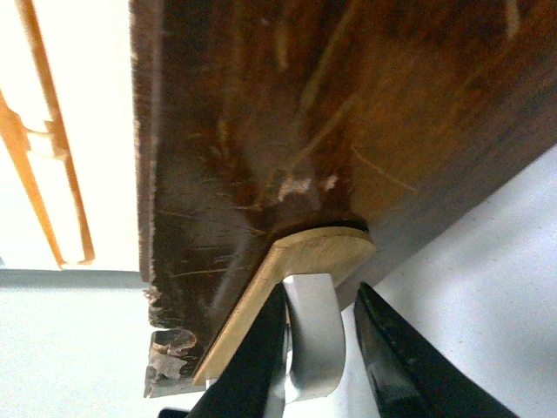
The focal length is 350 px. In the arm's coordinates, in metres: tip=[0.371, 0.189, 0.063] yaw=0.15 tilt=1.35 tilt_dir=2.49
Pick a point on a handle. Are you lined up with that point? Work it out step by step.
Handle: pixel (312, 335)
Spot straight below the gripper: (305, 290)
Error right in the image ≈ 0.008 m
Error up in the image ≈ -0.011 m
Image right, in the arm's axes = (cos(yaw), sin(yaw)) = (cos(0.15), sin(0.15)) = (0.989, 0.149)
Image up, in the arm's axes = (-sin(yaw), cos(yaw)) = (-0.149, 0.989)
Move = error right · image right + error up · image up = 0.008 · (0.989, 0.149) + (-0.011) · (-0.149, 0.989) = (0.010, -0.010) m
Goal = tip + move = (0.371, 0.189) + (0.010, -0.010) = (0.381, 0.179) m
Distance to move = √(0.010² + (-0.010)²) = 0.014 m
Lined up (within 0.02 m)? 0.014 < 0.02, so yes
